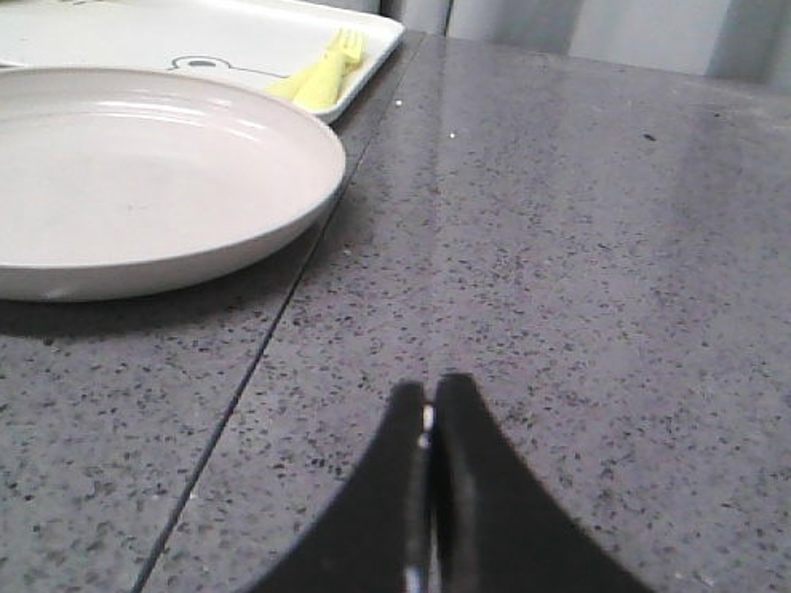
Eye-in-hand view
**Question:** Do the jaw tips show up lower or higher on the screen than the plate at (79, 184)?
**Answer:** lower

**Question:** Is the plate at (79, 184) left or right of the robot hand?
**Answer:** left

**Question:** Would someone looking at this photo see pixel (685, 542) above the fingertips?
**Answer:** no

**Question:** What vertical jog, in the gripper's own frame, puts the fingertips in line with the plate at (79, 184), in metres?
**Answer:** 0.032 down

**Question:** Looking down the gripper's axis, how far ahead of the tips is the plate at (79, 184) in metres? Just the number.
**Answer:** 0.226

